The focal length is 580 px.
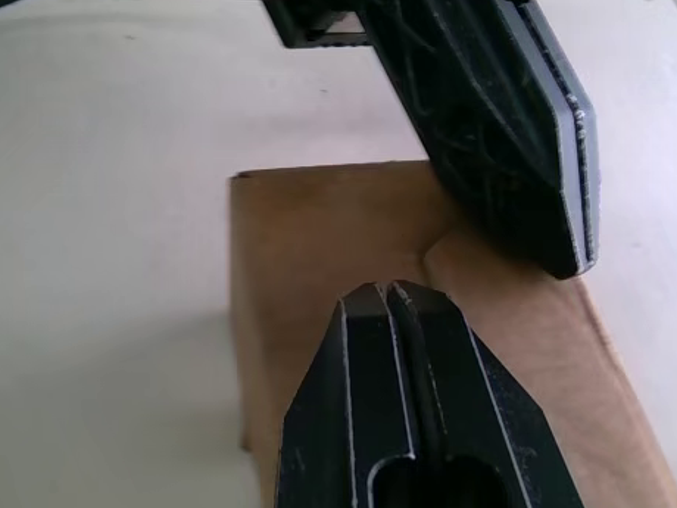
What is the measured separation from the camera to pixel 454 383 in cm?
6.8

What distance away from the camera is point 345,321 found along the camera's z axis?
0.273ft

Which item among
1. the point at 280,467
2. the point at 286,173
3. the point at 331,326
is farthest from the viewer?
the point at 286,173

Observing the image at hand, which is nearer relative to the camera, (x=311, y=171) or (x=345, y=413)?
(x=345, y=413)

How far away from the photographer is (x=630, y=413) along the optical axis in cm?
10.0

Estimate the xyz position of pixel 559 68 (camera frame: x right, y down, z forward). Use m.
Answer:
(0.041, -0.034, 0.107)

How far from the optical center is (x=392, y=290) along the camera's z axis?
0.103 metres

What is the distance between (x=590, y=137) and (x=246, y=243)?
0.222 ft

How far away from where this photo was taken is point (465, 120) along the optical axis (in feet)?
0.355

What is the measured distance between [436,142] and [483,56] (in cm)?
1.8

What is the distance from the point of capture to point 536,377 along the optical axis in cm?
10.0

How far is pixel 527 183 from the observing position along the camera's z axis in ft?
0.344

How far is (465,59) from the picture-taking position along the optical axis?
0.342ft

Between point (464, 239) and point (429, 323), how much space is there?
0.111 ft

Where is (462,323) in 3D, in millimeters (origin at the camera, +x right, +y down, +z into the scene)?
(19, 10, 86)

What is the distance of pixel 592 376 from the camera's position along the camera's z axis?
0.102m

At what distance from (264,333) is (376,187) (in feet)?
0.122

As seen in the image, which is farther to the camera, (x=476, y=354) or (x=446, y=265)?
(x=446, y=265)

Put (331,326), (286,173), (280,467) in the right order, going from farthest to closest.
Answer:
(286,173) > (331,326) > (280,467)

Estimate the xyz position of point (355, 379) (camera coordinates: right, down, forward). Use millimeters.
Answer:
(2, 15, 68)

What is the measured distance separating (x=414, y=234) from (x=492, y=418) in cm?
5.3
